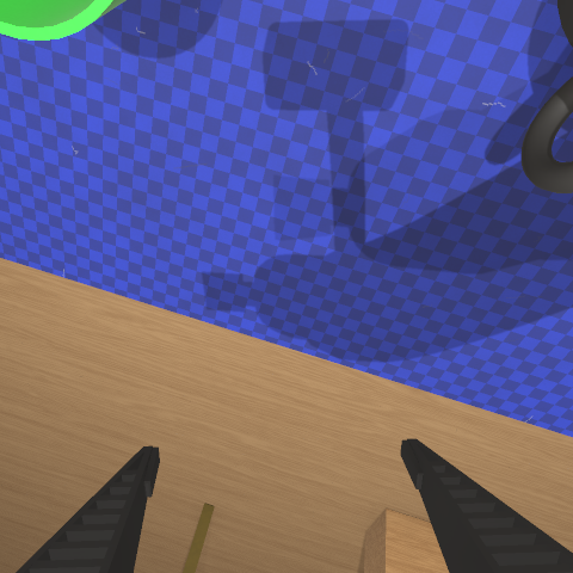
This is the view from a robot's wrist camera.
remaining stroke from fingertips to the surface at (281,2):
10.6 cm
remaining stroke from fingertips to the surface at (93,137):
14.9 cm
remaining stroke from fingertips to the surface at (386,23):
9.8 cm
